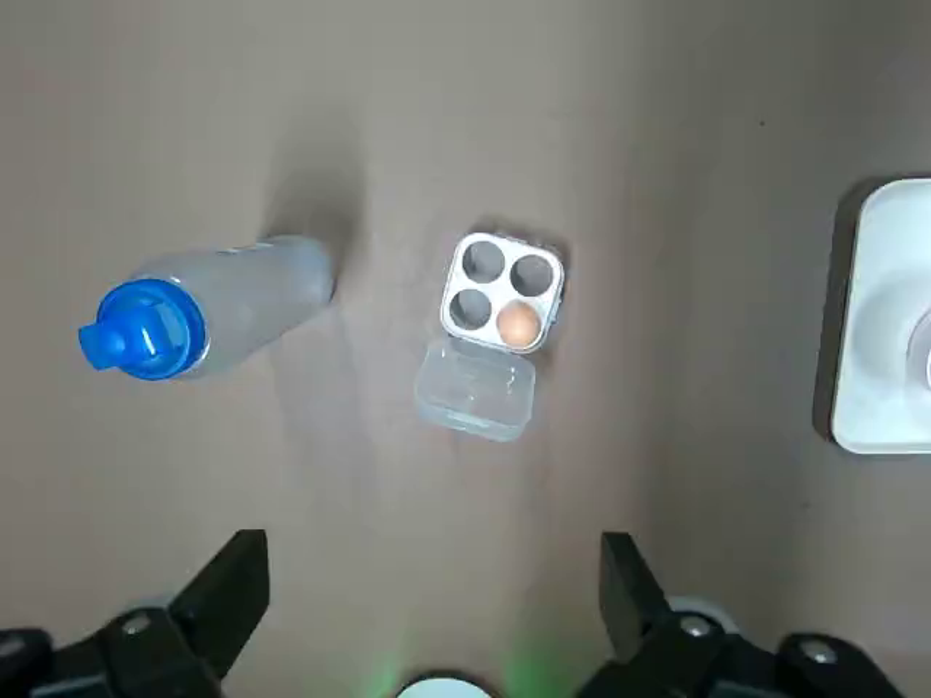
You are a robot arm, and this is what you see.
the brown egg @ x=518, y=320 alignment move from the tool axis - 4.8 centimeters right, 3.8 centimeters up
jaw alignment to the bottle @ x=192, y=313 - 16.5 centimeters left, 5.3 centimeters up
the brown egg @ x=518, y=320 distance along gripper axis - 36.9 centimeters
fingertip approach offset of the egg carton @ x=496, y=269 - 39.5 centimeters
the egg carton @ x=496, y=269 horizontal side vs hand - right
forward fingertip travel left to the bottle @ x=192, y=313 - 19.7 centimeters
